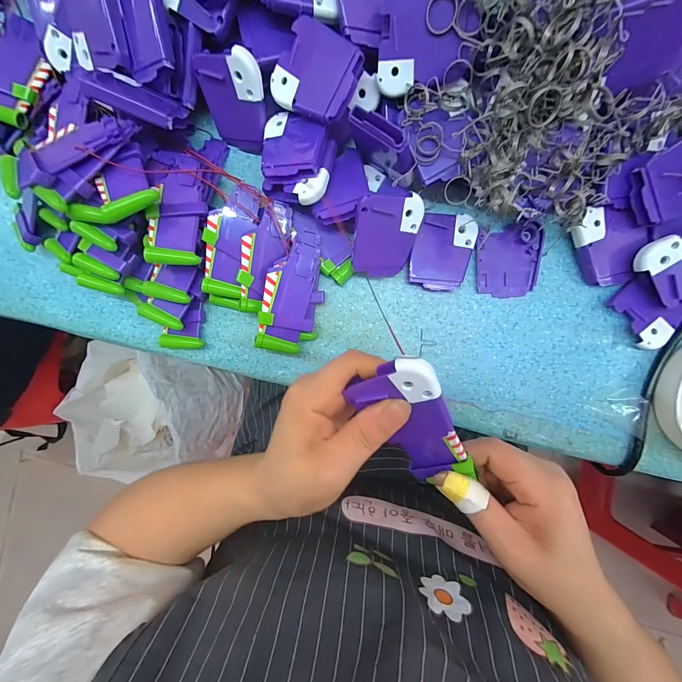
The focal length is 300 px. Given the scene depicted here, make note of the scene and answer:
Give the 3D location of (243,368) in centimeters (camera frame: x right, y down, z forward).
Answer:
(-8.9, 2.5, 27.3)

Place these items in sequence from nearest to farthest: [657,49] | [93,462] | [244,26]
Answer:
[657,49] < [244,26] < [93,462]

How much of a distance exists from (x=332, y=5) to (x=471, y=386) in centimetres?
29.8

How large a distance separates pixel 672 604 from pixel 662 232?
4.642ft

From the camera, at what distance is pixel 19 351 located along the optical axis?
54.2 cm

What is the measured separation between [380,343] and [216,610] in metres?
0.215

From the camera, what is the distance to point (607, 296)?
248 millimetres

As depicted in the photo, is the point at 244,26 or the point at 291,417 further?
the point at 244,26

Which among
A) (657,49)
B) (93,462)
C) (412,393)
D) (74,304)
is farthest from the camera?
(93,462)

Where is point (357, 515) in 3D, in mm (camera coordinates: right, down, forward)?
(14, 157, 268)

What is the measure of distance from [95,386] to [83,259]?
0.581m

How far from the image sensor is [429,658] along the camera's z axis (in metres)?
0.154

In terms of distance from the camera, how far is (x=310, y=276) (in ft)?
0.799

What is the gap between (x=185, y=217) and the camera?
23.3 centimetres

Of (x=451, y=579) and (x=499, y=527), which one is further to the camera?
(x=451, y=579)

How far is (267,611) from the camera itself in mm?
179

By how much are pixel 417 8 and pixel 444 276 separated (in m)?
0.169

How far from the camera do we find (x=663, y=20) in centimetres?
17.4

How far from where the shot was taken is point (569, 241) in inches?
9.68

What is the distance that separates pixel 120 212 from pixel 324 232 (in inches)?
5.83

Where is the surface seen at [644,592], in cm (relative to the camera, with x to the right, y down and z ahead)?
(103.3, 85.4, 101.4)

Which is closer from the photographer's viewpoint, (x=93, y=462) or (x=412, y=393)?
(x=412, y=393)

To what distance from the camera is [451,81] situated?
0.201 m
